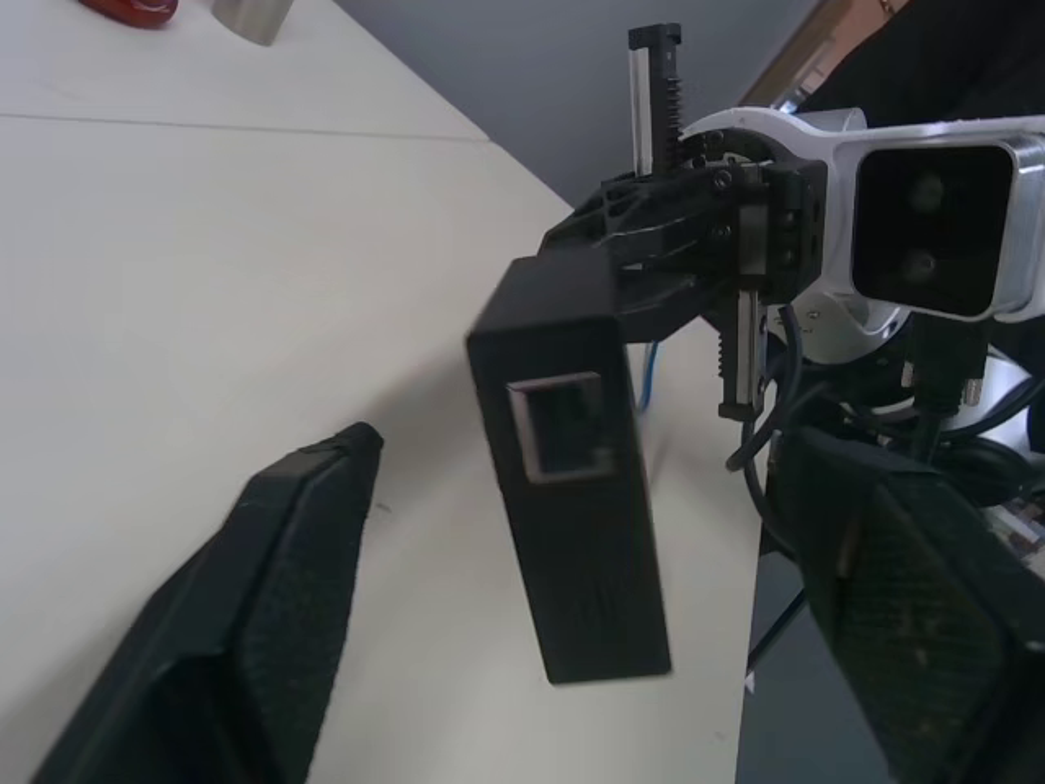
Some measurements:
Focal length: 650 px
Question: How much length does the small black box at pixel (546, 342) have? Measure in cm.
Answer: Approx. 6.7 centimeters

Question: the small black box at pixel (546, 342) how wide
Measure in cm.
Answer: Approx. 1.9 centimeters

